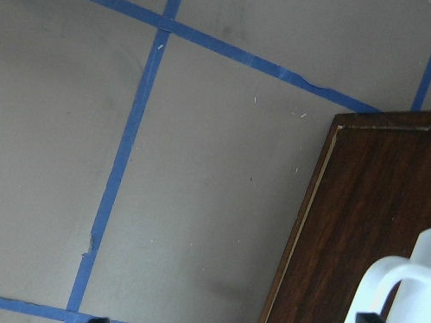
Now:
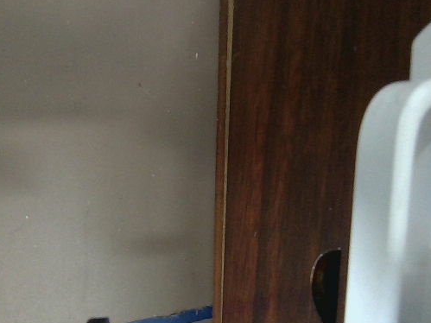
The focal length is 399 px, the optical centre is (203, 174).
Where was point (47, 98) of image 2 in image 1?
[191, 172]
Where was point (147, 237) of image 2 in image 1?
[219, 281]
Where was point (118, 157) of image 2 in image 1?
[220, 222]
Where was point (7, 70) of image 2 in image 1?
[174, 149]
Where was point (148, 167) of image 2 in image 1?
[237, 235]
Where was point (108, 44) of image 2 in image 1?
[240, 148]
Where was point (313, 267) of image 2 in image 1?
out of view
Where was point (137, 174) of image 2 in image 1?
[228, 237]
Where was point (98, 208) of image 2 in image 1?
[195, 250]
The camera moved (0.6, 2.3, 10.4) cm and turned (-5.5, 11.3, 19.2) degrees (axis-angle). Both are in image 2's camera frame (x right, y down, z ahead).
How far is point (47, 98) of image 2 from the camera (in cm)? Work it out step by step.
In image 1: (191, 172)
Lens distortion: small
Corrected for the turn = (191, 172) rotated by (5.5, -11.3, -19.2) degrees = (105, 151)
Disparity in x = 105 − 47 = 58 px
Pixels from centre = 105 − 203 = -98 px
Depth = (focal length × move right − pixels from centre × move ahead) / disparity = (399 × 0.6 − (-98) × 10.4) / 58 = (239.4 − (-1019.2)) / 58 = 1258.6 / 58 = 21.7 cm
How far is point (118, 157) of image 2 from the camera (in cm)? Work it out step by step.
In image 1: (220, 222)
Lens distortion: small
Corrected for the turn = (220, 222) rotated by (5.5, -11.3, -19.2) degrees = (151, 189)
Disparity in x = 151 − 118 = 33 px
Pixels from centre = 151 − 203 = -52 px
Depth = (focal length × move right − pixels from centre × move ahead) / disparity = (399 × 0.6 − (-52) × 10.4) / 33 = (239.4 − (-540.8)) / 33 = 780.2 / 33 = 23.6 cm
